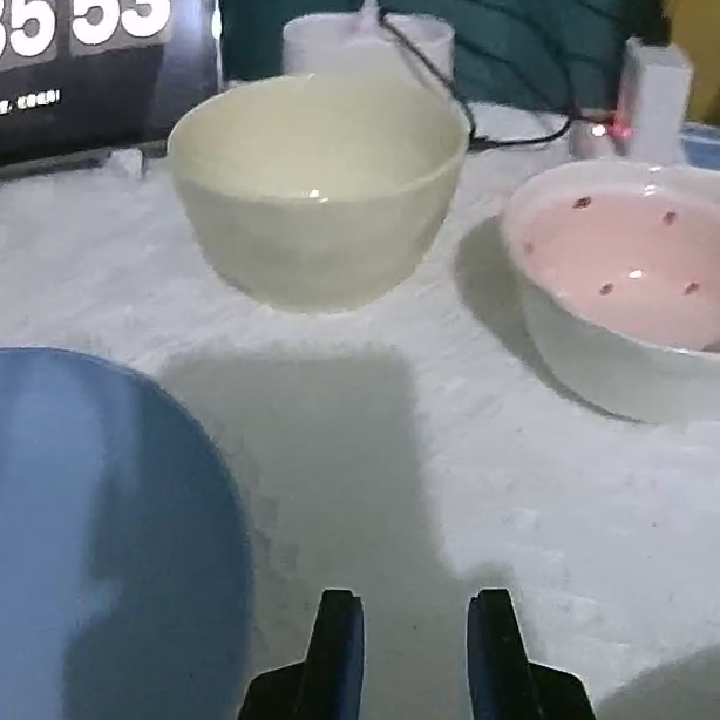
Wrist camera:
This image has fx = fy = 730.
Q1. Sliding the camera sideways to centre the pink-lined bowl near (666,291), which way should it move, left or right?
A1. right

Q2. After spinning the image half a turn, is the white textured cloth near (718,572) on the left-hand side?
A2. yes

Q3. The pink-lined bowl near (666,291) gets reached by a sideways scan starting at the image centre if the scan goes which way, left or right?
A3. right

